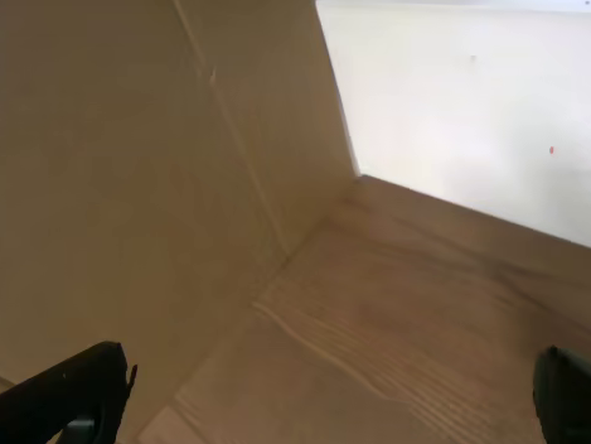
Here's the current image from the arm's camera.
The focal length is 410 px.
**Which sits closer to the camera, the surface at (332, 259) or the tan board wall at (90, 184), in this frame?**
The tan board wall at (90, 184)

**300 millimetres — is the surface at (348, 323) closer than that to the camera? Reply YES or NO.**
NO

**Depth of the surface at (310, 162) from the viewer in millimeters?**
733 millimetres

**the depth at the surface at (83, 284) in millimeters?**
508 millimetres

**Give me the range from the camera to the surface at (405, 255). Report lengths in millimeters.**
691 millimetres

**Distance of the surface at (117, 336) from camera < 300 millimetres? Reply YES or NO.**
NO

**Along the viewing direction, how far away is the surface at (258, 93) in millimeters?**
602 millimetres

**How far is the tan board wall at (90, 184) from the surface at (83, 284) in millimeters?**
122 millimetres

